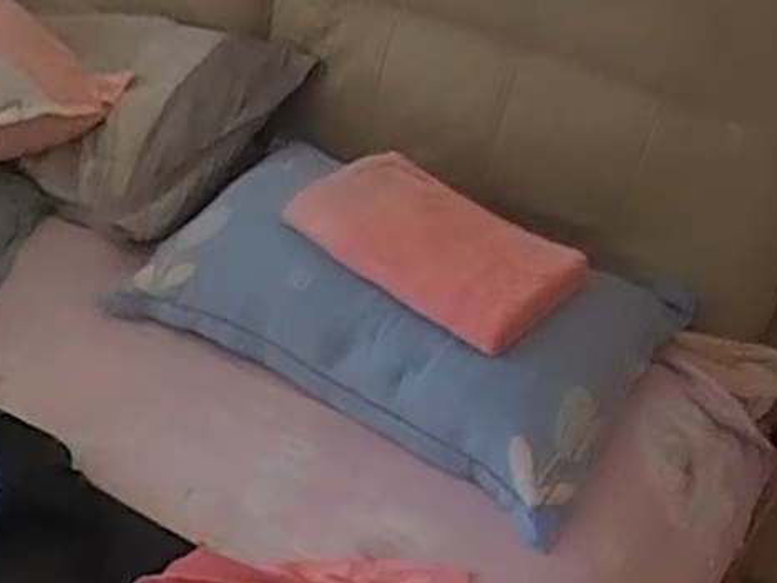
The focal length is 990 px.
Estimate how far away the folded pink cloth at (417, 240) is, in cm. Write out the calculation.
Endpoints: (311, 183), (549, 311)
Physical span ≈ 37.6 cm
Apparent span = √((549 − 311)² + (311 − 183)²) = 270 px
Distance from the camera = focal length × physical span / apparent span = 990 × 37.6 / 270 = 137.9 cm
